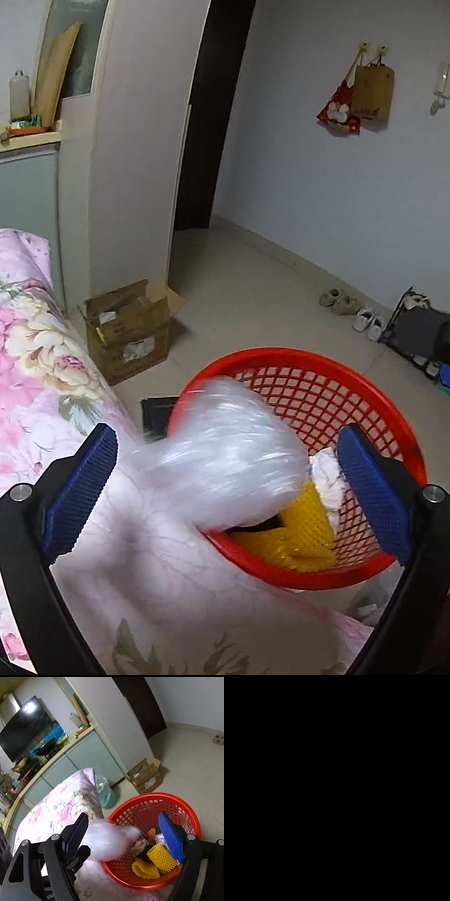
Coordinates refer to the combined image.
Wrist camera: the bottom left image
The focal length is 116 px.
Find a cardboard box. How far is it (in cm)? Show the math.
Position in the image: (147, 777)
Endpoints: (133, 786), (159, 767)
Size in the image = √((159 - 133)² + (786 - 767)²) = 32 px
Actual size ≈ 30.3 cm
Distance = focal length · actual size / size in the image = 116 · 30.3 / 32 = 109.8 cm
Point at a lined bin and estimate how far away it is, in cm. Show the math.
Position in the image: (105, 793)
Endpoints: (102, 775), (110, 808)
Size in the image = √((110 - 102)² + (808 - 775)²) = 34 px
Actual size ≈ 36.1 cm
Distance = focal length · actual size / size in the image = 116 · 36.1 / 34 = 123.2 cm
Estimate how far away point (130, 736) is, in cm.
95.6
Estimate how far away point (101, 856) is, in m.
0.174
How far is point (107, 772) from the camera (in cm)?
132.8
